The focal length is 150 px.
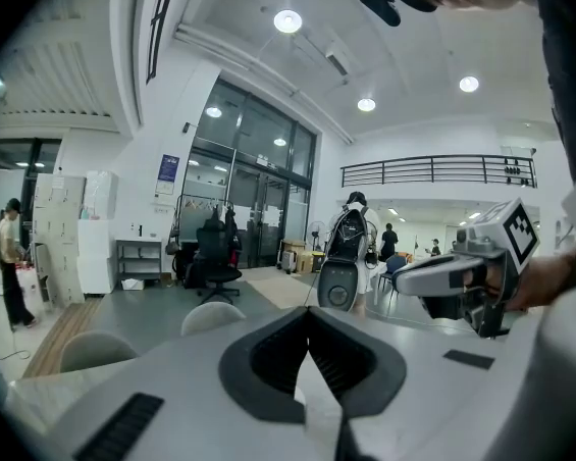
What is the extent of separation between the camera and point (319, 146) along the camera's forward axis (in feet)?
13.830

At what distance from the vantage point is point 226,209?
9.351ft

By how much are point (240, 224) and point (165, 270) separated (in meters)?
1.751

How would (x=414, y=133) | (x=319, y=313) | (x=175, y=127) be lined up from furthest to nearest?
(x=414, y=133), (x=175, y=127), (x=319, y=313)

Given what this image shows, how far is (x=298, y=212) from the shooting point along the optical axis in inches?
175.17

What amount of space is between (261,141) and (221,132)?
100.7cm

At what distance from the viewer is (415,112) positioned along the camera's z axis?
248.1cm

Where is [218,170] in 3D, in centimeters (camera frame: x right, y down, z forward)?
(-148.1, -125.8, 305.9)

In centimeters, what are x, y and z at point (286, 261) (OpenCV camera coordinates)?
(-3.0, 74.5, 364.3)

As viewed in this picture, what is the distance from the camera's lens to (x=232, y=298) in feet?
7.094

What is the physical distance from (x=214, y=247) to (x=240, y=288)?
0.841 m

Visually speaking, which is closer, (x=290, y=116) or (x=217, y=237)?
(x=217, y=237)

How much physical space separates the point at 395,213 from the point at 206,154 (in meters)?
5.236

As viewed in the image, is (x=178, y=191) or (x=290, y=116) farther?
(x=290, y=116)

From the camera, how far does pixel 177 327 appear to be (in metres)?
1.340

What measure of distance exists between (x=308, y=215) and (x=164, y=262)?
143.95 inches

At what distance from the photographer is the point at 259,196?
12.140 ft

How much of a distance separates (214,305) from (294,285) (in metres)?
2.457

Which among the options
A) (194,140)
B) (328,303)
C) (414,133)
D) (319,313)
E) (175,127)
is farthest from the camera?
(414,133)

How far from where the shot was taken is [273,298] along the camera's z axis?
2317 mm

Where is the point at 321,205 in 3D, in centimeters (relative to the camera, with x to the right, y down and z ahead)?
(97.4, -73.5, 438.5)

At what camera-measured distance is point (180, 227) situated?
2.571 meters

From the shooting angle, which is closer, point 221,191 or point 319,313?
point 319,313
